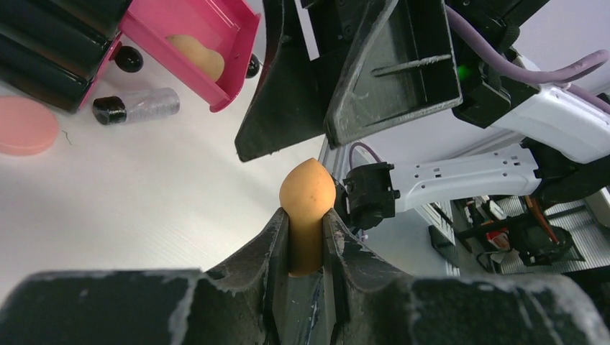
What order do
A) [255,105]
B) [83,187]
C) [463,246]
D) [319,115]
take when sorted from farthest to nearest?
[463,246], [83,187], [319,115], [255,105]

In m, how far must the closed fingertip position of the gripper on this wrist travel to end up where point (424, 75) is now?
0.09

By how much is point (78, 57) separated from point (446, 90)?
29.5 centimetres

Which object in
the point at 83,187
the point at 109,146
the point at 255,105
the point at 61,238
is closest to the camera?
the point at 255,105

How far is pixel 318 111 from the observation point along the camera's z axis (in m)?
0.20

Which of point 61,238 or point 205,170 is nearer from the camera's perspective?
point 61,238

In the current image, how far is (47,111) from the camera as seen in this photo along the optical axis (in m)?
0.30

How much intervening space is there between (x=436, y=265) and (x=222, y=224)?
0.63 metres

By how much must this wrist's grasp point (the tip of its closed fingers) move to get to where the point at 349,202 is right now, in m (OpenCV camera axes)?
(0.062, 0.025, 0.329)

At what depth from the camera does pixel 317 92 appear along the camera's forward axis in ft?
0.67

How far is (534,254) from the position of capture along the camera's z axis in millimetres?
3362

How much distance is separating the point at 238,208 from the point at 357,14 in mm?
320

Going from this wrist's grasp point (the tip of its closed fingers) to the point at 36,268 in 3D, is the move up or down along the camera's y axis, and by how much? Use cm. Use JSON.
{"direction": "down", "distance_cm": 6.1}

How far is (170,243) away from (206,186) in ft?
0.30

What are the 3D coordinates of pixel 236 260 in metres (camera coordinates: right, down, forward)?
(-0.020, 0.023, 0.083)

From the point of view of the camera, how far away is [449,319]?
0.101 ft

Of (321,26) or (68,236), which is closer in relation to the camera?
(321,26)

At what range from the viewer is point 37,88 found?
0.941 ft

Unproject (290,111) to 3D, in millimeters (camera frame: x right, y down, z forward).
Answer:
(-11, -37, 184)

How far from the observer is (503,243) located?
379.9 cm

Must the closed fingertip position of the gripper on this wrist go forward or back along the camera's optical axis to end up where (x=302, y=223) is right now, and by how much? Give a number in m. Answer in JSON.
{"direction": "back", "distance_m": 0.024}

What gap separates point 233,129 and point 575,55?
65.4 centimetres

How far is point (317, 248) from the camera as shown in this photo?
127mm

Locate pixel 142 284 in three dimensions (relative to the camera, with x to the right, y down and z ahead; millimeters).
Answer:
(-18, 12, 33)

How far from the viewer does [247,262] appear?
0.263 ft

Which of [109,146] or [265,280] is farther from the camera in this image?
[109,146]

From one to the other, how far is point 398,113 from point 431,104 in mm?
20
